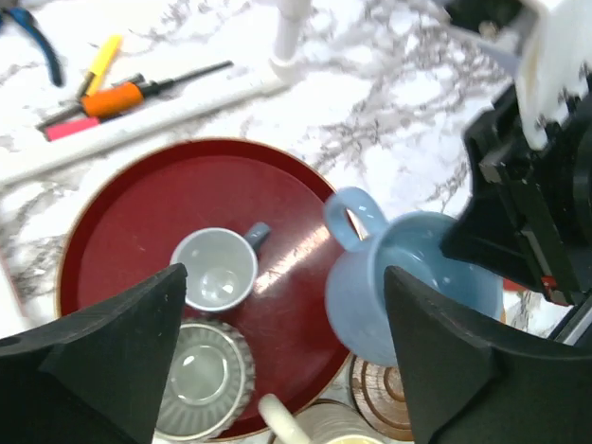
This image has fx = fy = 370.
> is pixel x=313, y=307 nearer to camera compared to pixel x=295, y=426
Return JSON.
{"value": false}
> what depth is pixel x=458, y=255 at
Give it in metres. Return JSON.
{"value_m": 0.246}
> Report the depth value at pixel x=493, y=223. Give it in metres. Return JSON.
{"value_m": 0.207}
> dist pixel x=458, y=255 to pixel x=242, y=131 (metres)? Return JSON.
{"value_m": 0.302}
